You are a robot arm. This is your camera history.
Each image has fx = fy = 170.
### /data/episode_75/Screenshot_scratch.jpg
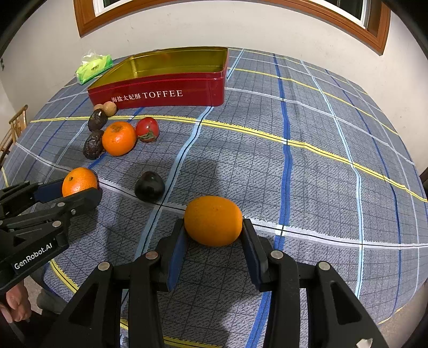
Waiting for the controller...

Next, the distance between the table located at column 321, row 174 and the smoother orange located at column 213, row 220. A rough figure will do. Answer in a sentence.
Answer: Between the table located at column 321, row 174 and the smoother orange located at column 213, row 220, the distance is 134 mm.
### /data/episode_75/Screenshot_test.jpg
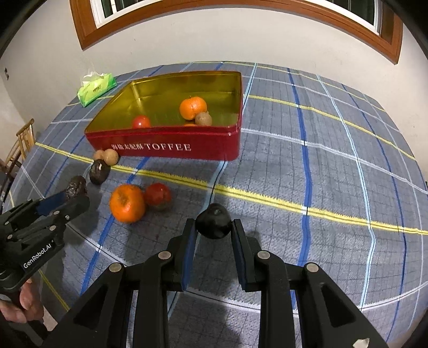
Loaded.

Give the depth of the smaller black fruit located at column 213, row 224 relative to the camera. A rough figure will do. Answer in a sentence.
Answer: The distance between the lens and the smaller black fruit located at column 213, row 224 is 111 mm.
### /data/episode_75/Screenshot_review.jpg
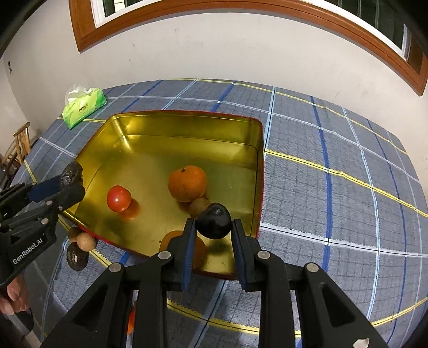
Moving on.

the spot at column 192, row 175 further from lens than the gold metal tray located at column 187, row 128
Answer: No.
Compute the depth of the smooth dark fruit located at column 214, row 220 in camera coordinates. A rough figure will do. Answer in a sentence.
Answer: The smooth dark fruit located at column 214, row 220 sits 112 mm from the camera.
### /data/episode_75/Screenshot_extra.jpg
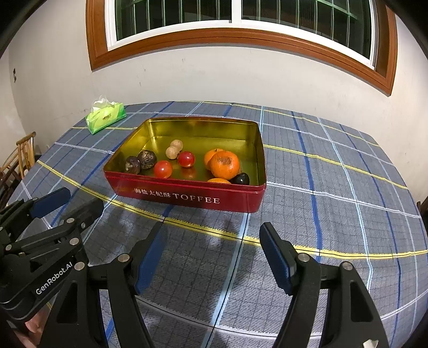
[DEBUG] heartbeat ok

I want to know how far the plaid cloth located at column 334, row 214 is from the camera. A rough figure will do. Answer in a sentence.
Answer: The z-distance from the camera to the plaid cloth located at column 334, row 214 is 206 mm.
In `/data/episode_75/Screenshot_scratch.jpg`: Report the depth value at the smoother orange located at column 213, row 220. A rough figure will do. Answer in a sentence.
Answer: The estimated depth of the smoother orange located at column 213, row 220 from the camera is 101 mm.
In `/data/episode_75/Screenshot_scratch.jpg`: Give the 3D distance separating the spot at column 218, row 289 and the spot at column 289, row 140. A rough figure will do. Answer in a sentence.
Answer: Taking depth into account, the spot at column 218, row 289 and the spot at column 289, row 140 are 173 mm apart.
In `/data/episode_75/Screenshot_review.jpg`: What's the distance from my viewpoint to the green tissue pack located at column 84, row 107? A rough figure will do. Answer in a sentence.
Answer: The green tissue pack located at column 84, row 107 appears at a camera distance of 310 mm.
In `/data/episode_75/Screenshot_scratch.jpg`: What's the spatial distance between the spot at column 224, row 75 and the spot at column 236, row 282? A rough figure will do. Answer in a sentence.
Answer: The segment joining the spot at column 224, row 75 and the spot at column 236, row 282 has a length of 225 mm.
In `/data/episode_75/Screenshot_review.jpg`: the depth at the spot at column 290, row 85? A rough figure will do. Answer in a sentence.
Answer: Looking through the camera, the spot at column 290, row 85 is about 422 mm away.
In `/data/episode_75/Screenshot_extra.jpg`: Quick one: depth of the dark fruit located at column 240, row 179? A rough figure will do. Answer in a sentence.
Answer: Measured from the camera, the dark fruit located at column 240, row 179 is 231 mm away.
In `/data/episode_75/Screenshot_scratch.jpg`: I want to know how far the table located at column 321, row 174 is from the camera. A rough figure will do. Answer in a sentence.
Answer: The scene depth at the table located at column 321, row 174 is 154 mm.
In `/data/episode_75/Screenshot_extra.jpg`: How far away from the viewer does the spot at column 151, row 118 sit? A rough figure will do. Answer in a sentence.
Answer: The estimated depth of the spot at column 151, row 118 from the camera is 321 mm.
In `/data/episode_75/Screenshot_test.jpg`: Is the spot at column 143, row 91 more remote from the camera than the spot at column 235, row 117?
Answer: Yes.
